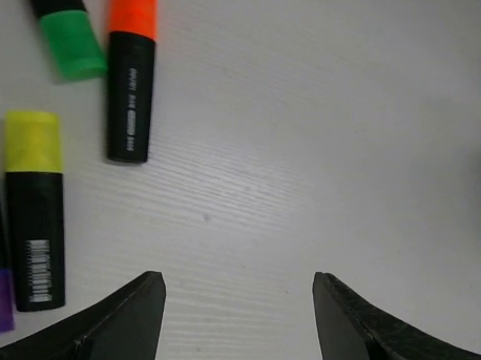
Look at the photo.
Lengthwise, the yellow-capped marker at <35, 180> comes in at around 4 inches.
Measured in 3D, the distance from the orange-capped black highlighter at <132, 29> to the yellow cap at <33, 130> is 3 inches.
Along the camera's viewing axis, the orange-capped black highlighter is 9 inches out.
